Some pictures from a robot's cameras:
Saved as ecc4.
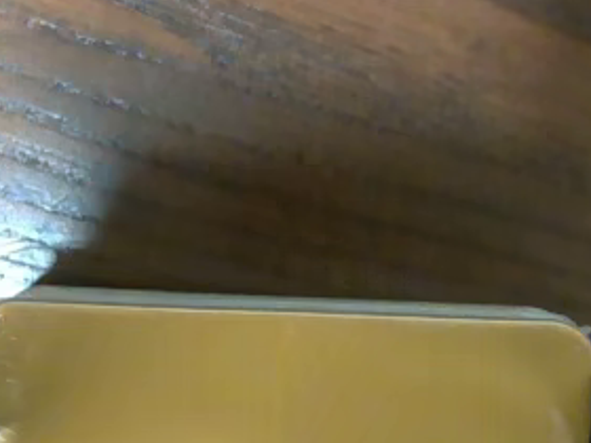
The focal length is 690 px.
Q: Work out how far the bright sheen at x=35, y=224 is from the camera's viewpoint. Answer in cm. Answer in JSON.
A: {"result_cm": 9.7}
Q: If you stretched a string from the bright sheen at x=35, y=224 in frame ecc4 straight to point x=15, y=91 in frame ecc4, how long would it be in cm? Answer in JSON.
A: {"result_cm": 1.9}
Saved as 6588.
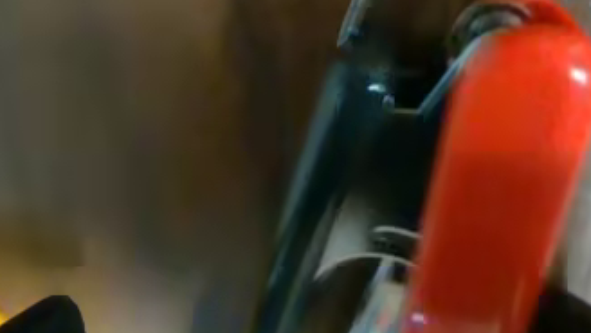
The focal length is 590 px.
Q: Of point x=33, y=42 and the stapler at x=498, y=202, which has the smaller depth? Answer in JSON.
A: {"result": "stapler at x=498, y=202"}
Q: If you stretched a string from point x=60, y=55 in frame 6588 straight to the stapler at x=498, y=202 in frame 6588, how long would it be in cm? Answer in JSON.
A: {"result_cm": 6.9}
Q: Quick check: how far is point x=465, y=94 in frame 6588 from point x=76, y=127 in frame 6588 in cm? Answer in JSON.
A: {"result_cm": 6.6}
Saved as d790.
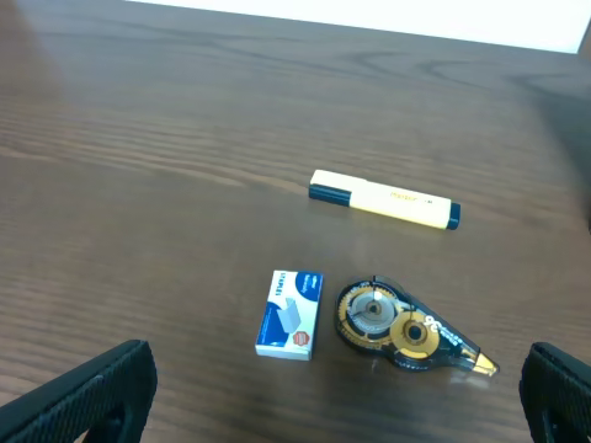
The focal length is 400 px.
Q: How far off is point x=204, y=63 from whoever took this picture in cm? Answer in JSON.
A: {"result_cm": 47.2}
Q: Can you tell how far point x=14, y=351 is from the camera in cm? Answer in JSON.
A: {"result_cm": 23.7}
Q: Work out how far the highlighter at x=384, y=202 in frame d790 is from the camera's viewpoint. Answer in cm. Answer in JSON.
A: {"result_cm": 30.0}
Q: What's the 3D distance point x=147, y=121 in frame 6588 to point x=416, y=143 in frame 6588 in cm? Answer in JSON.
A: {"result_cm": 4.6}
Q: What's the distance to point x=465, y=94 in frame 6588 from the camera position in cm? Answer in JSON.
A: {"result_cm": 5.9}
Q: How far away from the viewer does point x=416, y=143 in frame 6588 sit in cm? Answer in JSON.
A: {"result_cm": 6.9}
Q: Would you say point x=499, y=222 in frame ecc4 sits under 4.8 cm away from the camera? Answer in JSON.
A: {"result": false}
